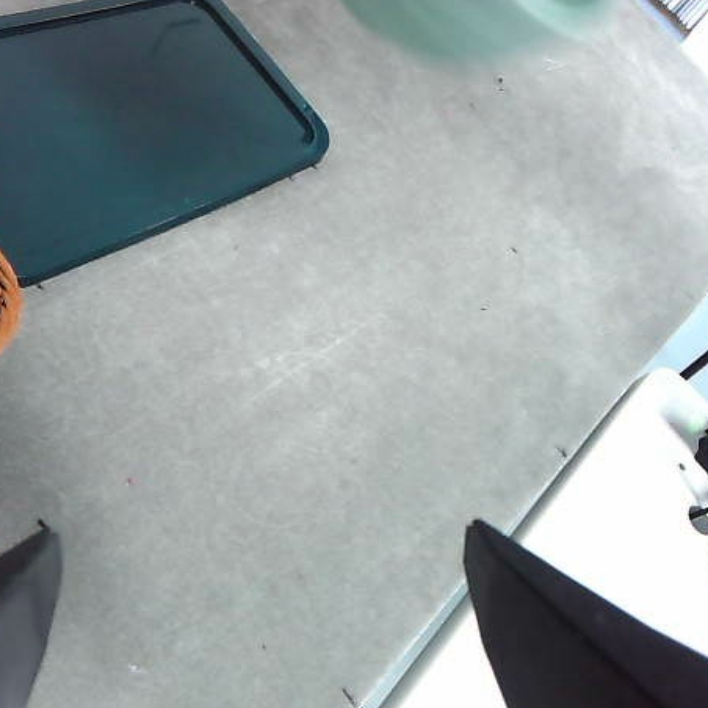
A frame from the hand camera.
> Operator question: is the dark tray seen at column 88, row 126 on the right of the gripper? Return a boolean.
false
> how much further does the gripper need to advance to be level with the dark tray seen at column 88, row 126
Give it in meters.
0.334 m
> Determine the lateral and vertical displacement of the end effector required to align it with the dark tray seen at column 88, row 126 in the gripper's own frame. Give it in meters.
left 0.104 m; up 0.061 m
